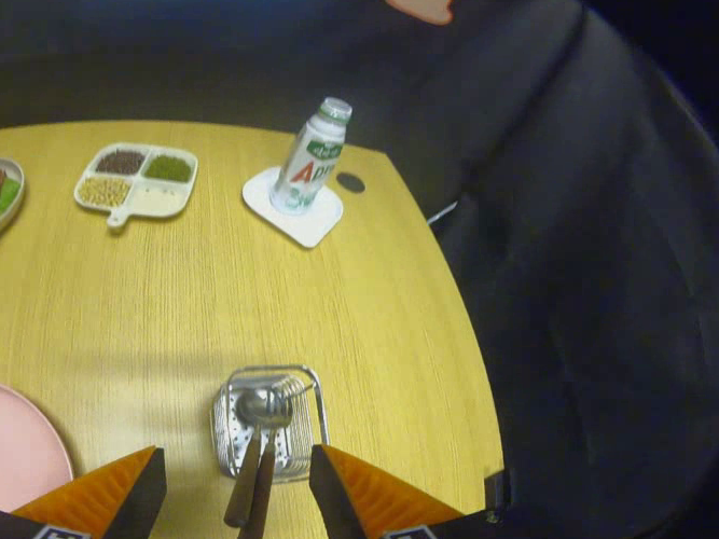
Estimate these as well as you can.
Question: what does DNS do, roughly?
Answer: Turns domain names into IP addresses

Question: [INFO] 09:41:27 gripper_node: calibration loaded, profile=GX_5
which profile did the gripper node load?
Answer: The gripper node loaded profile GX_5.

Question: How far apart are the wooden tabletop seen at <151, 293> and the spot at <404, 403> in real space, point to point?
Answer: 34.2 centimetres

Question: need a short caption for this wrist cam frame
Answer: A gripper reaches over a wooden table with a metal basket, a drink bottle and a divided dish.

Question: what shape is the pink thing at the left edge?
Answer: Round, like a plate

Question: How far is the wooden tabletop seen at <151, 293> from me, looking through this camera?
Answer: 34.2 centimetres

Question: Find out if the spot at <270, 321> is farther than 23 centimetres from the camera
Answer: Yes

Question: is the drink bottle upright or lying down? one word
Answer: Upright

